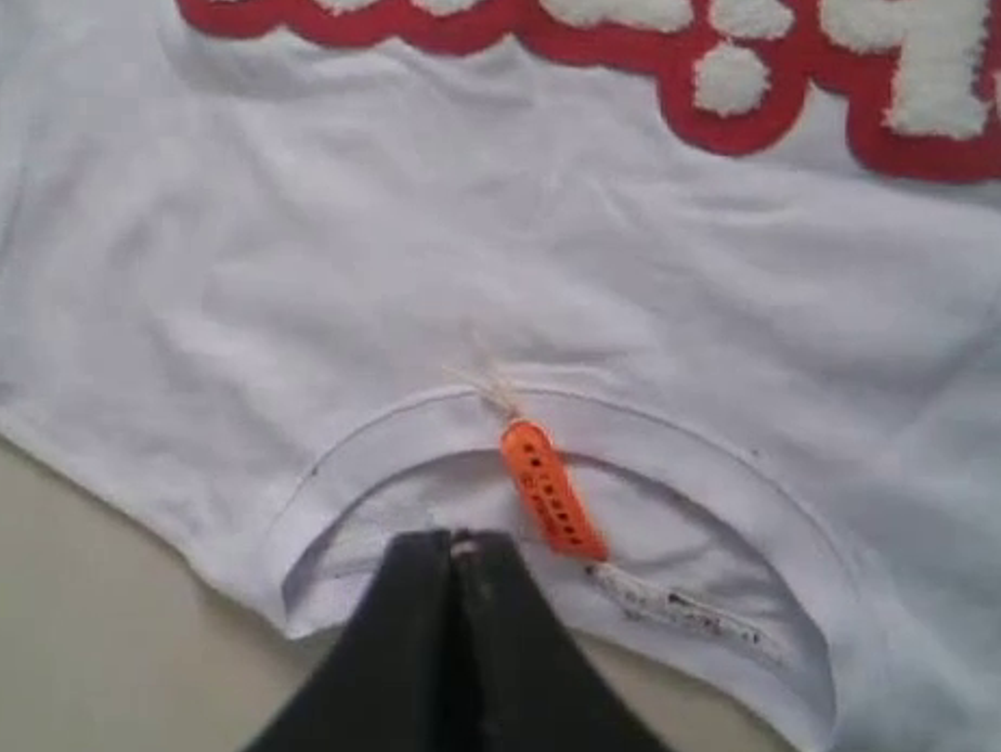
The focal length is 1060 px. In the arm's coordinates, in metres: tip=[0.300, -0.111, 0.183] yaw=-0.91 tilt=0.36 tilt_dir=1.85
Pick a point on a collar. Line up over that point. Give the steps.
Collar: pixel (343, 475)
Where the gripper would land: (685, 290)
Offset right in the picture ≈ -0.107 m
Offset up in the picture ≈ -0.070 m
Picture right, in the arm's axes = (cos(yaw), sin(yaw)) = (cos(-0.91), sin(-0.91)) = (0.614, -0.790)
Picture up, in the arm's axes = (-sin(yaw), cos(yaw)) = (0.790, 0.614)
Move = offset right × picture right + offset up × picture up = -0.107 × (0.614, -0.790) + (-0.070) × (0.790, 0.614) = (-0.121, 0.042) m
New position = tip + move = (0.300, -0.111) + (-0.121, 0.042) = (0.179, -0.069) m
Length of the move = √((-0.121)² + 0.042²) = 0.128 m
Lined up before the move (within 0.02 m)? 0.128 ≥ 0.02, so no
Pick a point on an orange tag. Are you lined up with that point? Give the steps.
Orange tag: pixel (553, 488)
Where the gripper would land: (685, 290)
Offset right in the picture ≈ -0.033 m
Offset up in the picture ≈ -0.059 m
Picture right, in the arm's axes = (cos(yaw), sin(yaw)) = (cos(-0.91), sin(-0.91)) = (0.614, -0.790)
Picture up, in the arm's axes = (-sin(yaw), cos(yaw)) = (0.790, 0.614)
Move = offset right × picture right + offset up × picture up = -0.033 × (0.614, -0.790) + (-0.059) × (0.790, 0.614) = (-0.067, -0.010) m
New position = tip + move = (0.300, -0.111) + (-0.067, -0.010) = (0.233, -0.121) m
Length of the move = √((-0.067)² + (-0.010)²) = 0.068 m
Lined up (within 0.02 m)? 0.068 ≥ 0.02, so no
